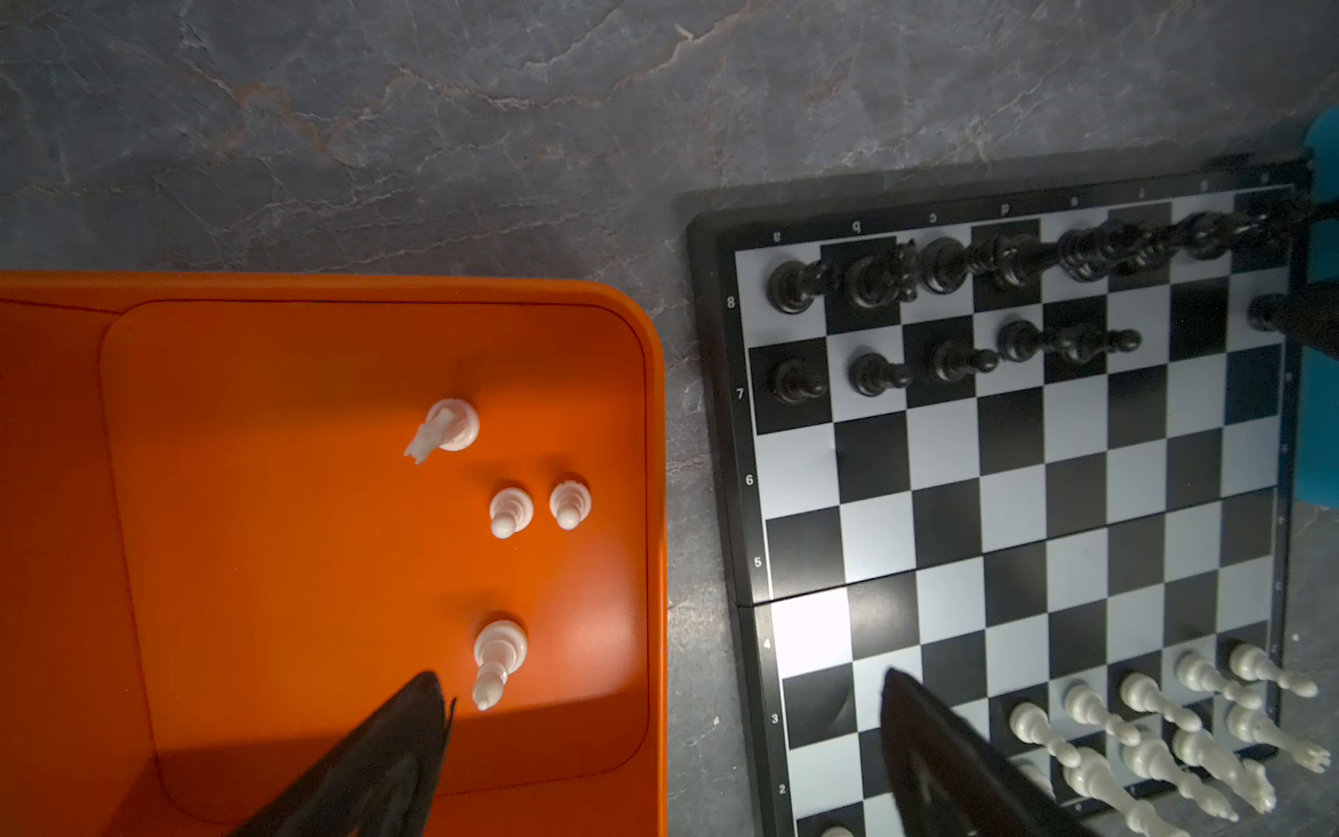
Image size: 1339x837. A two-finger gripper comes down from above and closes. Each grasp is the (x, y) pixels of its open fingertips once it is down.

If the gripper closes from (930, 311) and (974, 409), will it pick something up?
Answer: Yes

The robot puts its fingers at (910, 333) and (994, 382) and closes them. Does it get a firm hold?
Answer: Yes

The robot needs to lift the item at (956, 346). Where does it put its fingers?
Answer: [[923, 334], [981, 380]]

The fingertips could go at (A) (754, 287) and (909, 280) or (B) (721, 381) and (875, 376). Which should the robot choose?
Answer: A

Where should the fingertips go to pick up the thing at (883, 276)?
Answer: [[739, 291], [922, 278]]

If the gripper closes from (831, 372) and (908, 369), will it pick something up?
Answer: Yes

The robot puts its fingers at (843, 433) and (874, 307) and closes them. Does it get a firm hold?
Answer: No

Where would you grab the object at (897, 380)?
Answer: [[841, 397], [901, 349]]

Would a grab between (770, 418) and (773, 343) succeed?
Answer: No

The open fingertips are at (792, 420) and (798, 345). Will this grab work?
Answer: Yes

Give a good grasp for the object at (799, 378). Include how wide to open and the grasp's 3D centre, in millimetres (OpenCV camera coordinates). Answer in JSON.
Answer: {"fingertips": [[750, 377], [830, 382]], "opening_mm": 31, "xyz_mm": [47, -16, 173]}

